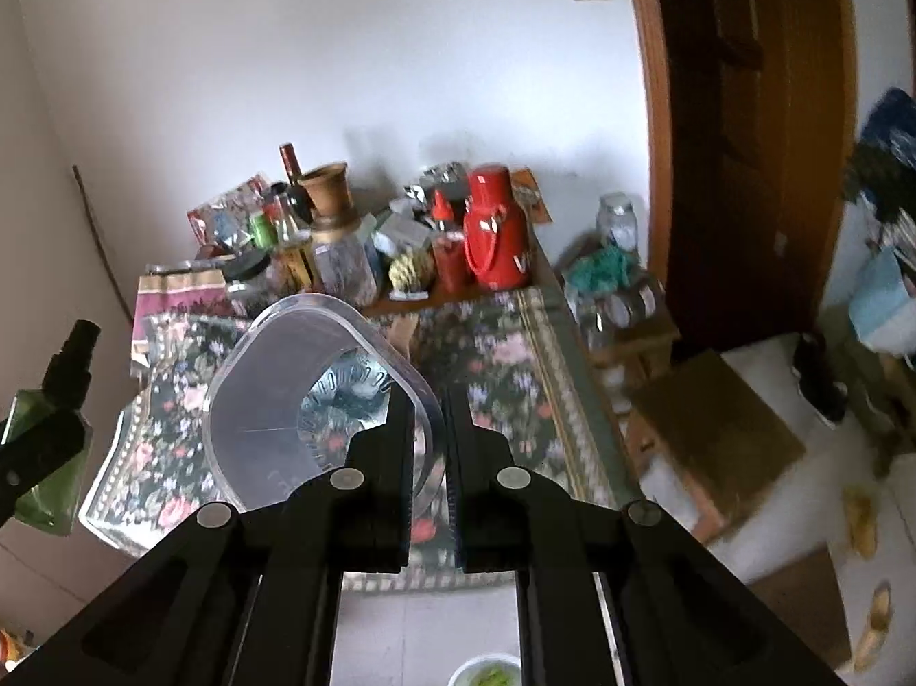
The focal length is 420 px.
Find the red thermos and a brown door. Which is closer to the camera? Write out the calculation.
Red thermos: pixel (491, 236), depth: about 61.4 cm
Brown door: pixel (748, 112), depth: about 115.9 cm
Compare the depths: 61.4 < 115.9
Closer: red thermos
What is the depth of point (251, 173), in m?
0.93
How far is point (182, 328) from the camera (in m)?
0.69
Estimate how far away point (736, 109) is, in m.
1.22
